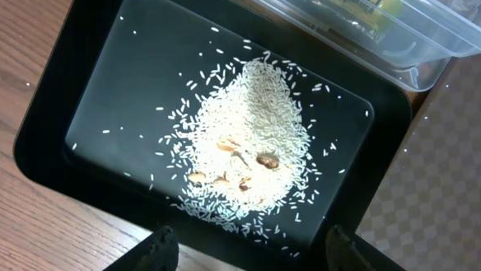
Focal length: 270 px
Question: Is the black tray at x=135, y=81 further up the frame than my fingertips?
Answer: yes

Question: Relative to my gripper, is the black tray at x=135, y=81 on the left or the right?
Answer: left

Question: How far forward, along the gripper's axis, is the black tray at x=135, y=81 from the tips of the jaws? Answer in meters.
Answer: 0.166

